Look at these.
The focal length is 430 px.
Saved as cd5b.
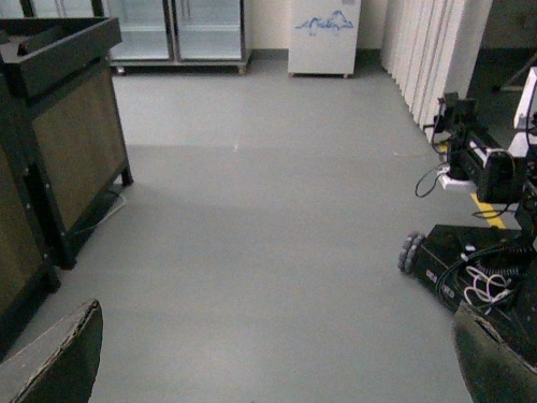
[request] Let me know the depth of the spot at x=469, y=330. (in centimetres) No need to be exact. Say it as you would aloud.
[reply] Nine centimetres.
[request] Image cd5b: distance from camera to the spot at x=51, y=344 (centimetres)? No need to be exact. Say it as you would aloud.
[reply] Eight centimetres.
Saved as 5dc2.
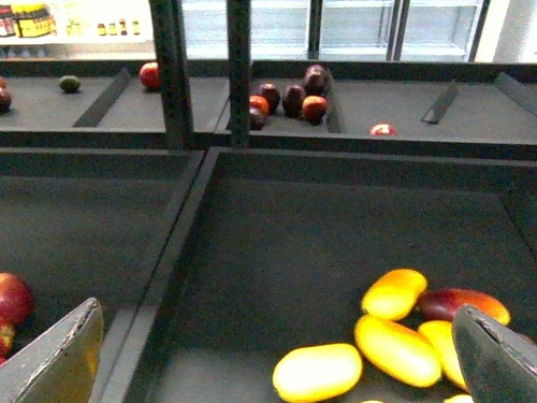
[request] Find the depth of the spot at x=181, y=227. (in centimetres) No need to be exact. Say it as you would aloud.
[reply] Sixty-nine centimetres.
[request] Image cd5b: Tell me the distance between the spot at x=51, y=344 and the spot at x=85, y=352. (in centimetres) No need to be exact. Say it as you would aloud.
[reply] One centimetre.
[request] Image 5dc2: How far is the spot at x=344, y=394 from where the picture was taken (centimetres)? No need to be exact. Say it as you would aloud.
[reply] Fifty-one centimetres.
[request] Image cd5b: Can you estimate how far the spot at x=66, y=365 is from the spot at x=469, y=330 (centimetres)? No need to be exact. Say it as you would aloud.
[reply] Eight centimetres.
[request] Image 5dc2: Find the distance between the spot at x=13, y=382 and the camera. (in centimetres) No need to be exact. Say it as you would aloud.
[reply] Seven centimetres.
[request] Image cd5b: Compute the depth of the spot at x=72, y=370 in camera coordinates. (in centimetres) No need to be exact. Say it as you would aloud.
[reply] Eight centimetres.
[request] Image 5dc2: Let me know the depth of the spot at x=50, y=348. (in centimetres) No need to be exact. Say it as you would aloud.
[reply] Eight centimetres.
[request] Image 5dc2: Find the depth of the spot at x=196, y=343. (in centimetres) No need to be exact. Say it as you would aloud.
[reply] Fifty-eight centimetres.
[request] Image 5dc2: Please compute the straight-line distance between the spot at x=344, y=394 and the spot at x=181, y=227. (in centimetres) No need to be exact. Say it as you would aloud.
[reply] Thirty-five centimetres.
